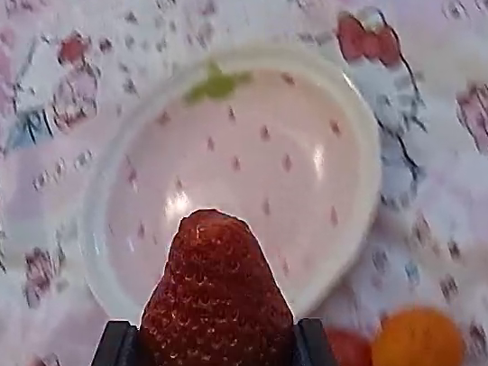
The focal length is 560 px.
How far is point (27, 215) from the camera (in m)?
0.418
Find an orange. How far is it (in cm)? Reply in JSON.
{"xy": [418, 351], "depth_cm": 22.1}
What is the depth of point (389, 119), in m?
0.306
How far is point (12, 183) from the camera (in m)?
0.429
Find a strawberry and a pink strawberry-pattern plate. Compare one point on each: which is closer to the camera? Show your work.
Strawberry: at (218, 334), depth ≈ 11.1 cm
Pink strawberry-pattern plate: at (263, 135), depth ≈ 35.8 cm
Comparison: 11.1 < 35.8
Closer to the camera: strawberry
